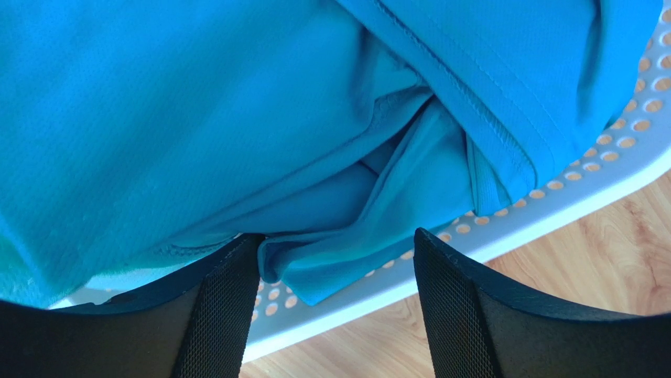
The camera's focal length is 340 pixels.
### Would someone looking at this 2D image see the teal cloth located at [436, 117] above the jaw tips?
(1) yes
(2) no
(1) yes

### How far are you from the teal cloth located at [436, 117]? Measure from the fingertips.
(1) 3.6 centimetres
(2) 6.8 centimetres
(2) 6.8 centimetres

